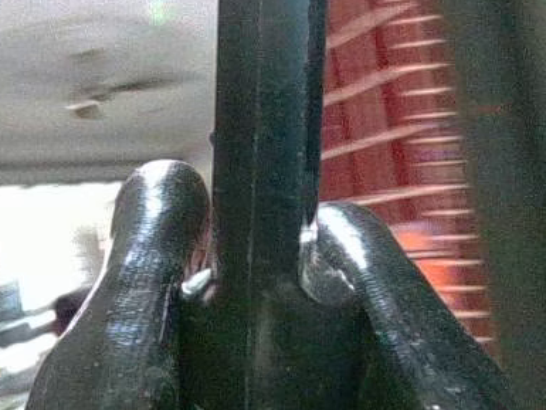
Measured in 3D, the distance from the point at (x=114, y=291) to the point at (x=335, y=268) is 2.8 cm.
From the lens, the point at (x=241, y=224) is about 6.4 cm away.
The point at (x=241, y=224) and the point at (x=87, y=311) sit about 2.0 cm from each other.
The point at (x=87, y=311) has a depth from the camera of 6.3 cm.
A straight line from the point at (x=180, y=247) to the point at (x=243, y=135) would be 2.0 cm long.
